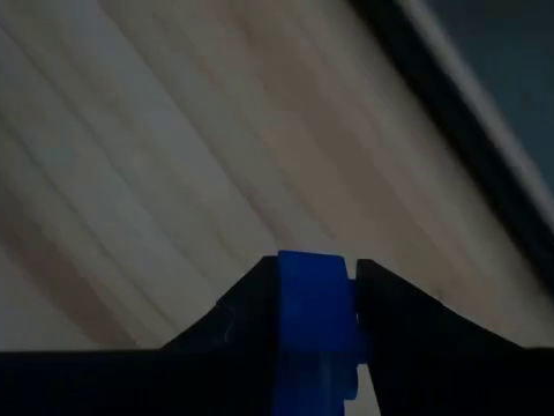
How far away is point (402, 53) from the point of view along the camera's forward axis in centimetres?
24.1

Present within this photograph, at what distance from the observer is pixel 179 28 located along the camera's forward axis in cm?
23.8

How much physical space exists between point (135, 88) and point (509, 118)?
9.85 inches

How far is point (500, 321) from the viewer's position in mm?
258

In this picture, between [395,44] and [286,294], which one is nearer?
[286,294]

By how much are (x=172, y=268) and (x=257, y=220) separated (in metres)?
0.064

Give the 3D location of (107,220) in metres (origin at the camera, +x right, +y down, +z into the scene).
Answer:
(-0.109, 0.008, 0.243)

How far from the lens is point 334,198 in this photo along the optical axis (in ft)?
0.815

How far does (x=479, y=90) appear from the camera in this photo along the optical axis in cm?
23.9

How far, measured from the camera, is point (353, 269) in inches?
9.88

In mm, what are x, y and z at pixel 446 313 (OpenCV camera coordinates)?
(33, 20, 71)

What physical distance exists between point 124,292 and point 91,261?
1.14 inches

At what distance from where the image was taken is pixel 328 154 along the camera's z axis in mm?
246

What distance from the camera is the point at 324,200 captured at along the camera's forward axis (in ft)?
0.814

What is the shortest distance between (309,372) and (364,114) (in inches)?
7.69

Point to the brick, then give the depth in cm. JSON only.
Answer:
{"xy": [314, 329], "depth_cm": 8.7}

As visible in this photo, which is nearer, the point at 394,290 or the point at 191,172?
the point at 394,290
